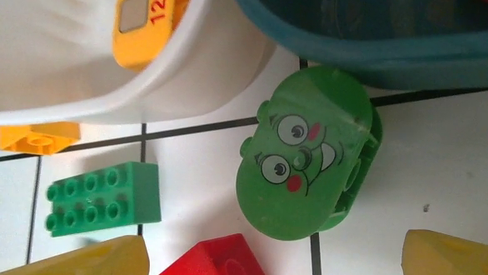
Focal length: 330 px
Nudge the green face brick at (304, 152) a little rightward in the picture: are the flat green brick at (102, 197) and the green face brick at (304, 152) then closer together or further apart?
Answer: Further apart.
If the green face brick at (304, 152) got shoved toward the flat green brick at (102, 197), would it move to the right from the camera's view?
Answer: No.
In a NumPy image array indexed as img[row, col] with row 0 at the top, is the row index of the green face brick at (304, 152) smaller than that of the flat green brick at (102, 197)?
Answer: Yes.
